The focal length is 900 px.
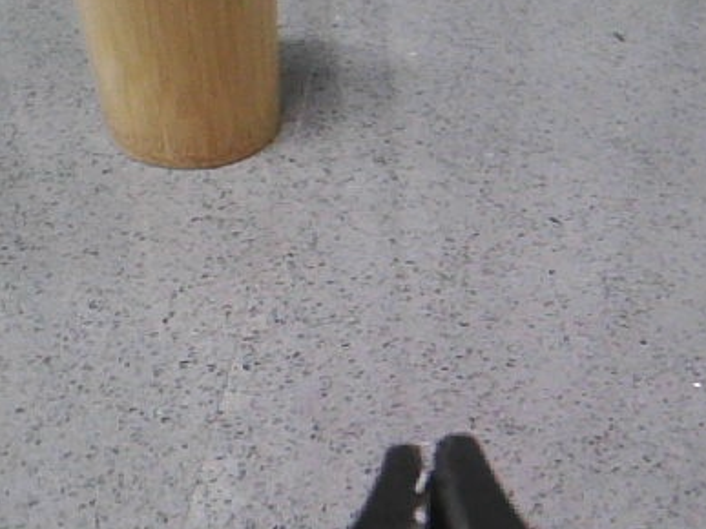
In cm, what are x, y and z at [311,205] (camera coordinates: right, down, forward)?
(-1.8, -2.6, 38.9)

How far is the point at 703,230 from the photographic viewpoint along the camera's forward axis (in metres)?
0.386

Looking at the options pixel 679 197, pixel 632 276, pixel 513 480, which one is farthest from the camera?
pixel 679 197

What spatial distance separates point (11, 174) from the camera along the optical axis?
397 mm

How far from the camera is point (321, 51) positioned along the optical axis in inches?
18.98

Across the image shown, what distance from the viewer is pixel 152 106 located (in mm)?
372

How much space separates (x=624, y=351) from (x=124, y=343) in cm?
18.4

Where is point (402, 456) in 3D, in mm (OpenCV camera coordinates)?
(6, 23, 107)

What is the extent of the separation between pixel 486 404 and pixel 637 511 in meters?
0.062

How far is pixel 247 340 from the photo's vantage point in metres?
0.334

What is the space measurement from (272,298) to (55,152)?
0.430ft

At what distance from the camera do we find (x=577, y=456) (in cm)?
29.9

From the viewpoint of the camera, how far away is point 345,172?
16.02 inches

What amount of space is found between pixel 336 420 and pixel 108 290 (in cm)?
10.5

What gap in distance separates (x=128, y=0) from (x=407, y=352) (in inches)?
6.44

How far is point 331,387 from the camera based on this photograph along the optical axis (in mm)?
318

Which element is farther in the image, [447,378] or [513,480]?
[447,378]

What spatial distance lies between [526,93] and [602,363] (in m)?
0.183

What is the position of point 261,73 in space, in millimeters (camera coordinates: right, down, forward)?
(-39, -82, 392)

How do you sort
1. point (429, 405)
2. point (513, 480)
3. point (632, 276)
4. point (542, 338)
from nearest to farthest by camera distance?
point (513, 480)
point (429, 405)
point (542, 338)
point (632, 276)

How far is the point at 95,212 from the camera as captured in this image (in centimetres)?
38.1

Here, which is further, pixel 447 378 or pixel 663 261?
pixel 663 261

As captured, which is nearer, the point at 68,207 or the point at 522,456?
the point at 522,456
